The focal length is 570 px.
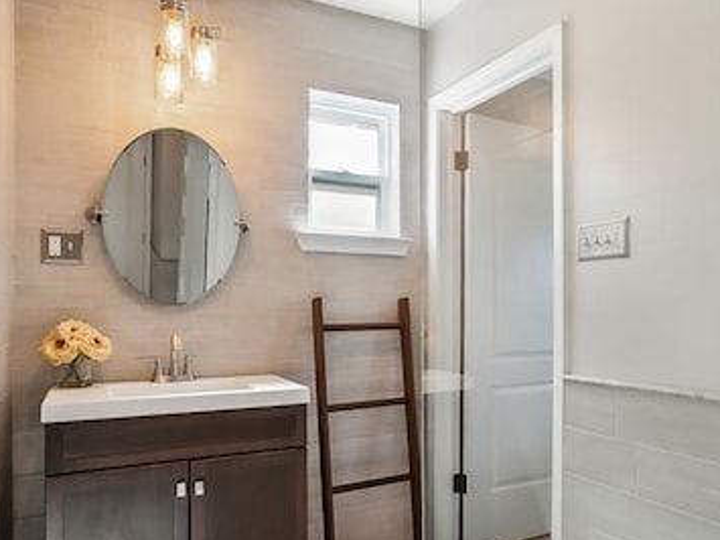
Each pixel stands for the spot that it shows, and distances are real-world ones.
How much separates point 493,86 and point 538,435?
4.34 feet

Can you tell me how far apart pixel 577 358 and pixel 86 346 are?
63.2 inches

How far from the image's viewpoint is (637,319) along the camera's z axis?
5.06ft

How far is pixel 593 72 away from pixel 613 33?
115 mm

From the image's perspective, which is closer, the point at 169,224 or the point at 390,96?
the point at 169,224

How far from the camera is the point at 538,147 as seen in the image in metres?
2.15

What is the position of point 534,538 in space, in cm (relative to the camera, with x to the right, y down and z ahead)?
(63, 98, 193)

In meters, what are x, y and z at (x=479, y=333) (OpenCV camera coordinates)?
(0.50, 0.27, 2.31)

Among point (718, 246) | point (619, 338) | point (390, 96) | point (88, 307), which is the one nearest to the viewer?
point (718, 246)

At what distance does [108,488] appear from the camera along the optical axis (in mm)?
1705

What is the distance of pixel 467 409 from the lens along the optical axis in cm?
229

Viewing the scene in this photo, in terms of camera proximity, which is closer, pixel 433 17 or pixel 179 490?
pixel 179 490

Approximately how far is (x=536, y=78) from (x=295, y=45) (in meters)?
1.06

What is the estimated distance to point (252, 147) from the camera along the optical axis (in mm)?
2480

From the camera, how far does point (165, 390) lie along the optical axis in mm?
2036

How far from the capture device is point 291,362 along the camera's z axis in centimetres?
245

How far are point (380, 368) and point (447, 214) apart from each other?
75cm

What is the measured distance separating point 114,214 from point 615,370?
182cm

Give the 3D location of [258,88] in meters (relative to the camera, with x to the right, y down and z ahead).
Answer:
(-0.40, -0.73, 2.52)

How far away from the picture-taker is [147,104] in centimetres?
234

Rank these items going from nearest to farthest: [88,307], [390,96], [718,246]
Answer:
[718,246]
[88,307]
[390,96]

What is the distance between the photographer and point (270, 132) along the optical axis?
2.52m
